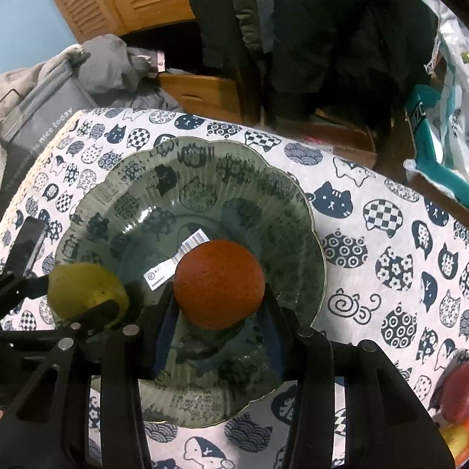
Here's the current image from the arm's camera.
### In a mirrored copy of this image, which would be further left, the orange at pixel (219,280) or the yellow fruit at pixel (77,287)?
The orange.

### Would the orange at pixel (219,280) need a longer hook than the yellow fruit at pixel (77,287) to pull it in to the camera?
No.

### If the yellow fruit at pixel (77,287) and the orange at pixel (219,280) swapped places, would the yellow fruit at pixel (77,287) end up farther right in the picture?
Yes.

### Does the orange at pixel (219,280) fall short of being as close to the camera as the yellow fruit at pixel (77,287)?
No.

